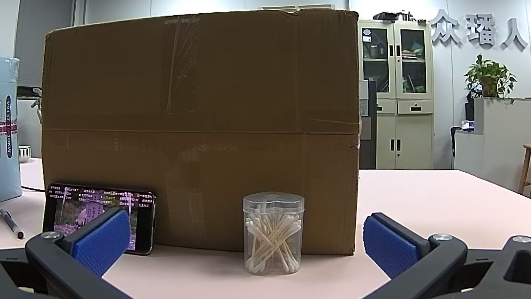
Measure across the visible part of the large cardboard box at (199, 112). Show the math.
Physical span ≈ 28.2 cm
Edges: (197, 247), (201, 14)
Apparent span = √((201 − 197)² + (247 − 14)²) = 233 px
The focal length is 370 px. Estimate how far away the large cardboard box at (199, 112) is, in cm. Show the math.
Depth = focal length × physical span / apparent span = 370 × 28.2 / 233 = 44.8 cm
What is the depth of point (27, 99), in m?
3.158
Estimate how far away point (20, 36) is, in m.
3.320
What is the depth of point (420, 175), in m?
0.890
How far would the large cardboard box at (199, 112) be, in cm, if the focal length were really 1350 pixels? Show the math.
Depth = focal length × physical span / apparent span = 1350 × 28.2 / 233 = 163.4 cm
